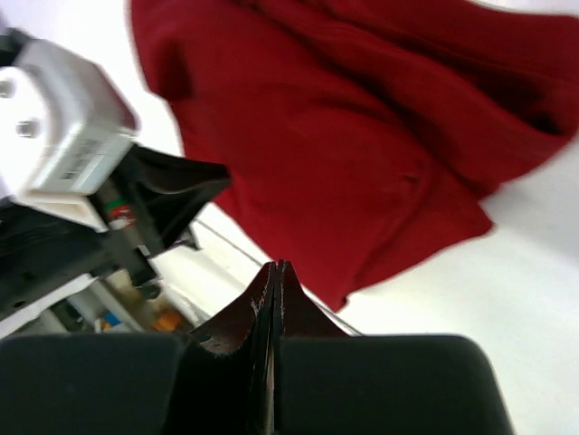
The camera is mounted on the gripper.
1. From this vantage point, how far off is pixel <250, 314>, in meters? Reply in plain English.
Maybe 0.088 meters.
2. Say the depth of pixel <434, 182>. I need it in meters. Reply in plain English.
It's about 0.169 meters away.
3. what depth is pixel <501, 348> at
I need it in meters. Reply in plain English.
It's roughly 0.249 meters from the lens.
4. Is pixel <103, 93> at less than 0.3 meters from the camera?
yes
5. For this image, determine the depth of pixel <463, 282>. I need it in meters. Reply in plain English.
0.232 meters, roughly.
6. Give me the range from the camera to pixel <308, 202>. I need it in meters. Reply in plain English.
Its depth is about 0.248 meters.
